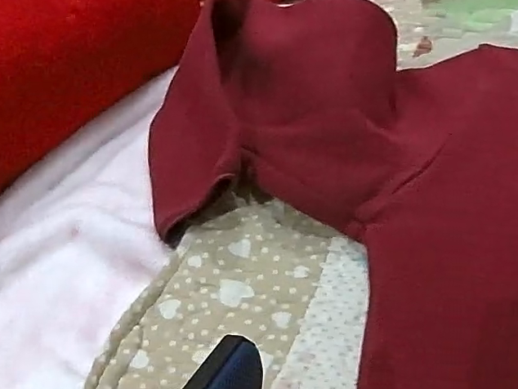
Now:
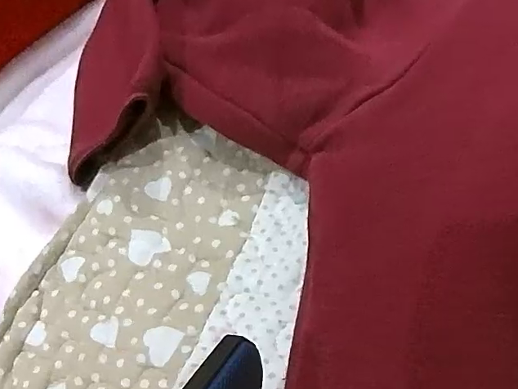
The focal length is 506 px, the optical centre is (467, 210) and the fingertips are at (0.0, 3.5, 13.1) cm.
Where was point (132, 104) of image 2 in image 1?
[219, 182]
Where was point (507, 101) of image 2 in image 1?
[514, 183]
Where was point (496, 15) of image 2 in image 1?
[503, 109]
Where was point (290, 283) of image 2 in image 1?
[353, 319]
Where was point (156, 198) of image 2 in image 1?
[239, 255]
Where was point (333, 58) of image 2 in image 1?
[379, 149]
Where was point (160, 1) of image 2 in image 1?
[224, 90]
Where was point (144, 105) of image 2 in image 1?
[229, 182]
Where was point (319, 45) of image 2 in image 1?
[367, 139]
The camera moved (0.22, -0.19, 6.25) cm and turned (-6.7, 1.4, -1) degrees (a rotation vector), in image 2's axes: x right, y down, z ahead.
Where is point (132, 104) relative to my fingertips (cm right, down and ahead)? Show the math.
Same point in image 1: (219, 182)
Lens distortion: too large to triangulate
Depth by eye ≈ 17.0 cm
Right of the camera ≈ -13.6 cm
Down from the camera ≈ -4.3 cm
Offset = (right, down, depth) − fingertips = (-13.6, -4.3, 17.0) − (0.0, 3.5, 13.1) = (-13.6, -7.8, 3.9) cm
Would closing now pinch that exact spot? no
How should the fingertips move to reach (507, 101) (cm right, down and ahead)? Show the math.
Same point in image 1: (514, 183)
Lens distortion: too large to triangulate
Depth by eye ≈ 18.8 cm
Right of the camera = (x − centre x) × depth ÷ focal length = (507 − 467) × 18.8 ÷ 506 = 1.5 cm
Down from the camera = (y − centre y) × depth ÷ focal length = (101 − 210) × 18.8 ÷ 506 = -4.0 cm
Offset = (right, down, depth) − fingertips = (1.5, -4.0, 18.8) − (0.0, 3.5, 13.1) = (1.5, -7.5, 5.7) cm
Would closing now pinch that exact spot? no
